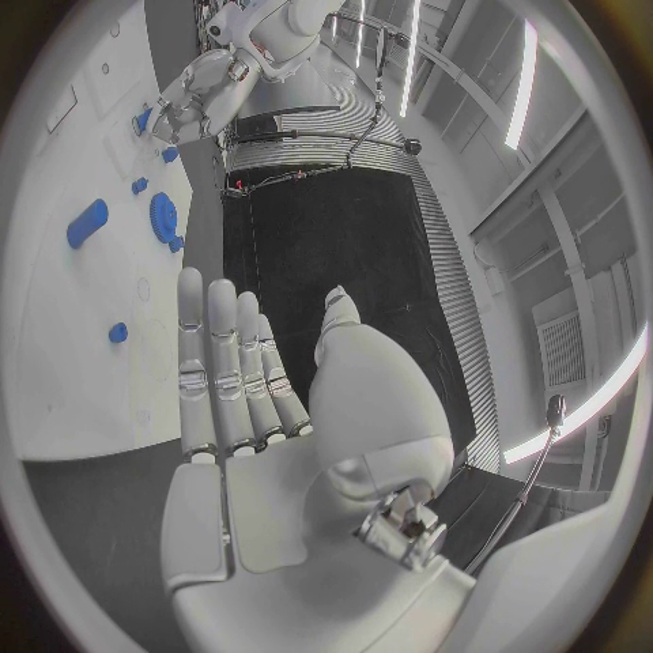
1. Compare the depth of the spot at (421, 321) and the spot at (440, 181); which is closer to the camera?
The spot at (421, 321)
2. Okay, the spot at (444, 380) versus the spot at (199, 249): which one's closer to the camera?
The spot at (199, 249)
3. what is distance between the spot at (369, 150) and the spot at (199, 249)
156.6 cm
4. depth of the spot at (369, 150)
127.0 cm
5. Estimate how far the spot at (271, 226) lies from the spot at (421, 321) in the physical scene.
104.7 cm
6. What's the distance to the spot at (457, 313) from the camera position?
123.9 cm
7. Is the spot at (271, 226) less than 200 cm from the camera? Answer yes or no.
Yes
8. From the spot at (440, 181), how far is the spot at (444, 380)?
170.8 cm
